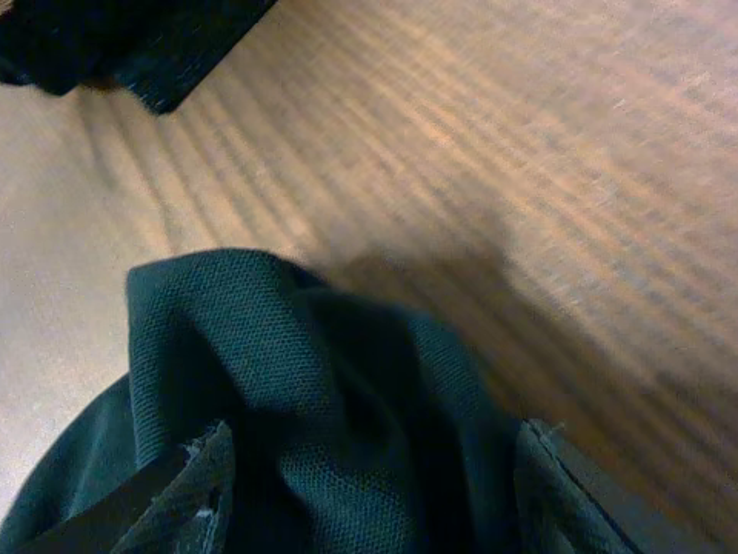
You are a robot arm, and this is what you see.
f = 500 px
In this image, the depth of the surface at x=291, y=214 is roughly 0.185 m.
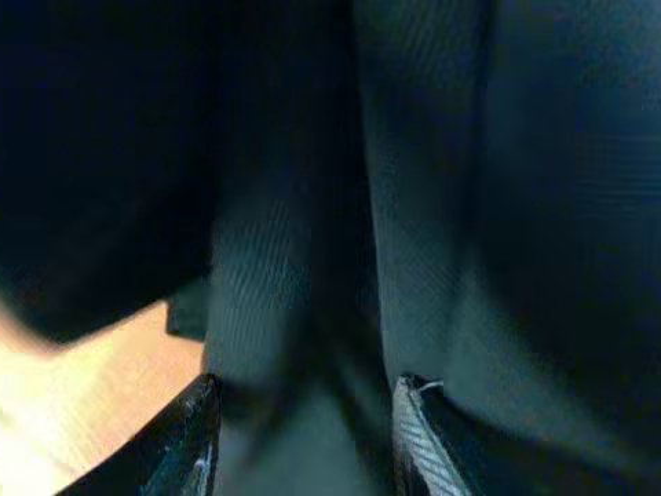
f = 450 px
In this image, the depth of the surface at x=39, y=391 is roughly 0.483 m.
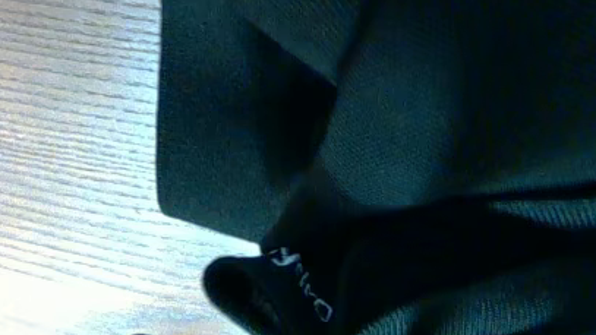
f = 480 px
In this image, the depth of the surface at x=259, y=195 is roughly 0.154 m.
